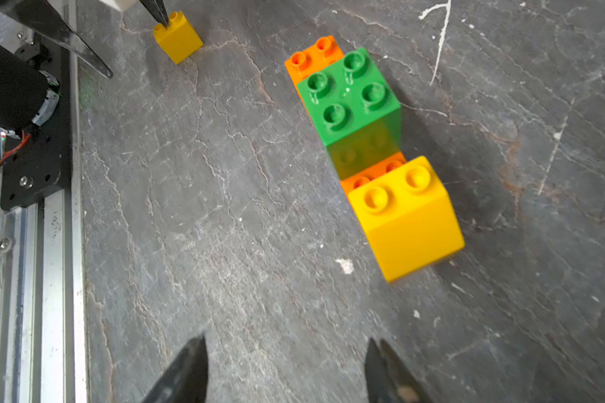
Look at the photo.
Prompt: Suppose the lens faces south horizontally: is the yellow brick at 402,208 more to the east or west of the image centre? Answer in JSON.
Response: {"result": "west"}

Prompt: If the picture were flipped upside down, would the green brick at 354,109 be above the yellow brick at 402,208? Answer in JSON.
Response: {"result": "no"}

